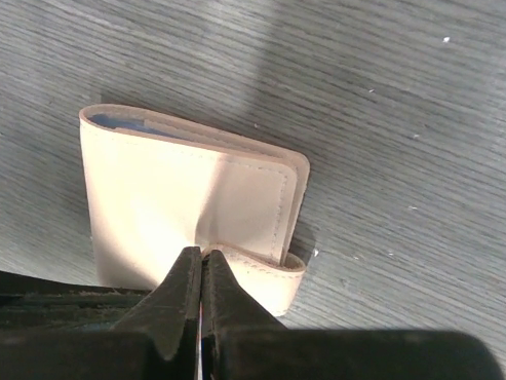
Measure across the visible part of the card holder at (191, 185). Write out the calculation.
Actual span ≈ 7.4 cm
Edge pixels: (87, 190), (294, 226)
Span in the image = √((294 − 87)² + (226 − 190)²) = 210 px
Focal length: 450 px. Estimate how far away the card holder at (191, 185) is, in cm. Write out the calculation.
Depth = focal length × actual span / span in the image = 450 × 7.4 / 210 = 15.9 cm
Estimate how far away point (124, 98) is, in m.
0.154
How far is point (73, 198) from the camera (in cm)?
19.2
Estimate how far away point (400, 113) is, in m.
0.121
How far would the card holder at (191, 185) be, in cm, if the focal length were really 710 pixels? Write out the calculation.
Depth = focal length × actual span / span in the image = 710 × 7.4 / 210 = 25.0 cm
